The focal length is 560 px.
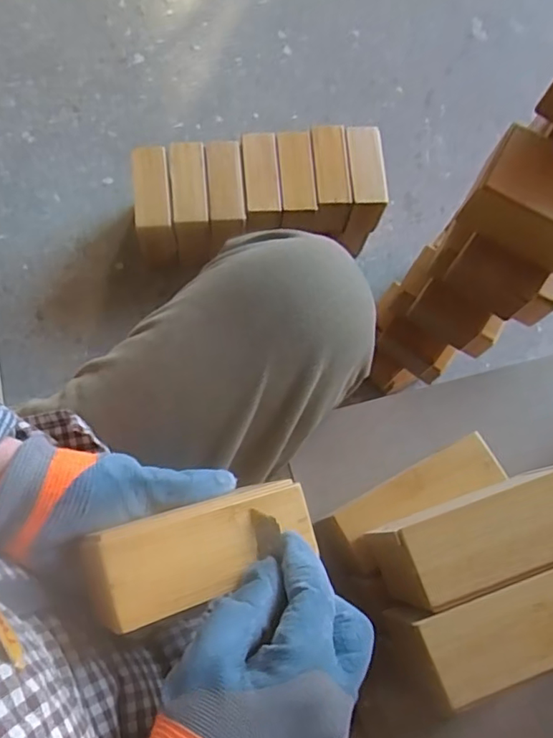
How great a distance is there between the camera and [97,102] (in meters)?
1.041

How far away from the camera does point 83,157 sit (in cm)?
99.3

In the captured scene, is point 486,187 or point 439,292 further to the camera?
point 439,292

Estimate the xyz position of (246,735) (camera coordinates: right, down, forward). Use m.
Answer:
(-0.013, 0.158, 0.223)

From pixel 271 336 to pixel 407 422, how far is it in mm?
175

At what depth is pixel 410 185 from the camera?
3.350 ft

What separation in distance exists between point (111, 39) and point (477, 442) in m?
1.045

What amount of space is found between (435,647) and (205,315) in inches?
9.80

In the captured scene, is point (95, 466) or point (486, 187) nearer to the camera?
point (95, 466)

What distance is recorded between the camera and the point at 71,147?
1.000m

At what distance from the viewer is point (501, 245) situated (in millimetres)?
532

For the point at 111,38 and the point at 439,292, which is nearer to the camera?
the point at 439,292

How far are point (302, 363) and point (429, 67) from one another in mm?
918

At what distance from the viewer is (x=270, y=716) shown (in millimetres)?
226

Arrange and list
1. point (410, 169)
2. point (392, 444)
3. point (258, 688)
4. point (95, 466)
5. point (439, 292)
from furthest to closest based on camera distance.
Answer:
1. point (410, 169)
2. point (439, 292)
3. point (392, 444)
4. point (95, 466)
5. point (258, 688)

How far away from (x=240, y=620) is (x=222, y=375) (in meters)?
0.167

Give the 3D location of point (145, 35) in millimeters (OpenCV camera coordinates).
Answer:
(-244, -603, 1101)

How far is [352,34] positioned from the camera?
3.634 feet

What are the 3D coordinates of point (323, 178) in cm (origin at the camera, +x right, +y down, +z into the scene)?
(6.5, -26.7, 84.5)

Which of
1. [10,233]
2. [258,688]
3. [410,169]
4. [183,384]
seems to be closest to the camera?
[258,688]

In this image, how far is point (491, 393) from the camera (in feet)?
1.614

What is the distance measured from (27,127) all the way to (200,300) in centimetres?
79.9

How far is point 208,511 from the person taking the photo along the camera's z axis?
0.993 feet
